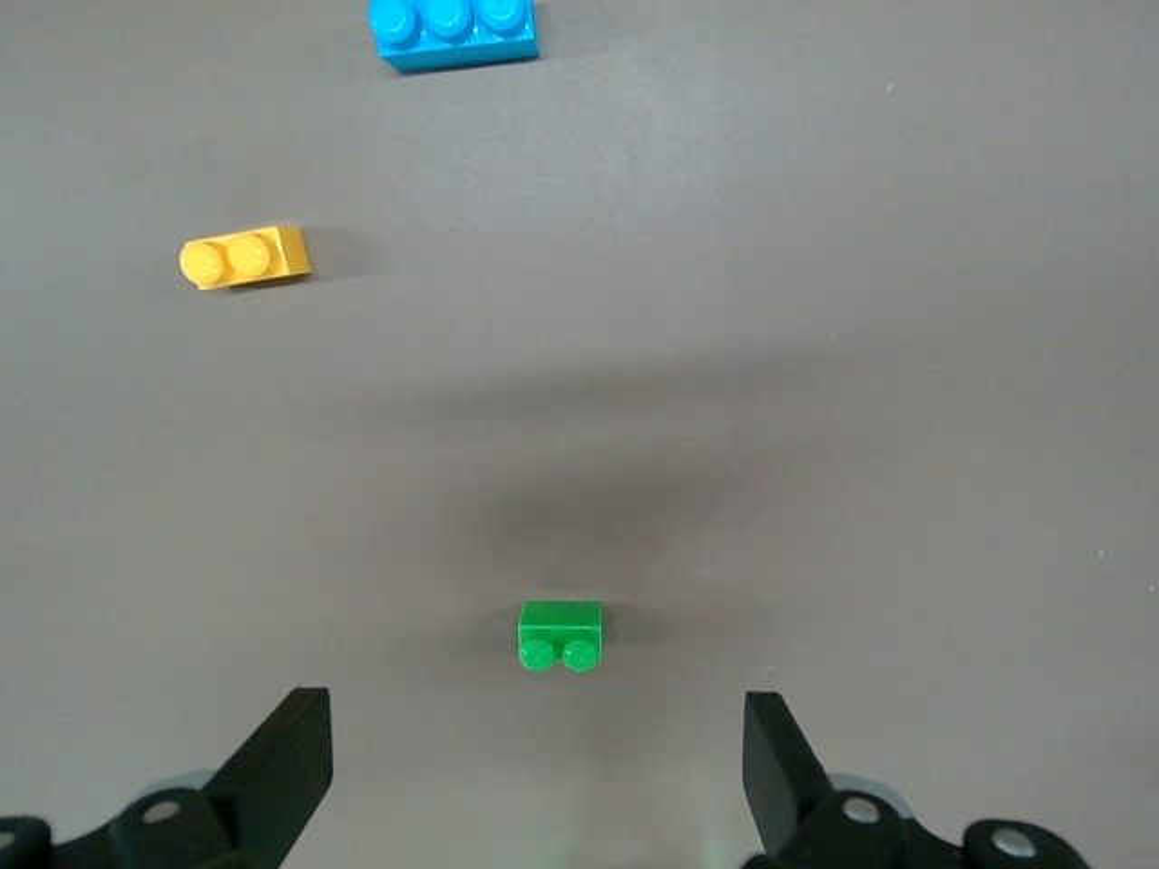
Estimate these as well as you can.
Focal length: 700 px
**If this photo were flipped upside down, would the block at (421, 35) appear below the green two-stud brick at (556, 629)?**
yes

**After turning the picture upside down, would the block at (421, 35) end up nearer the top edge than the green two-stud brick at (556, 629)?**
no

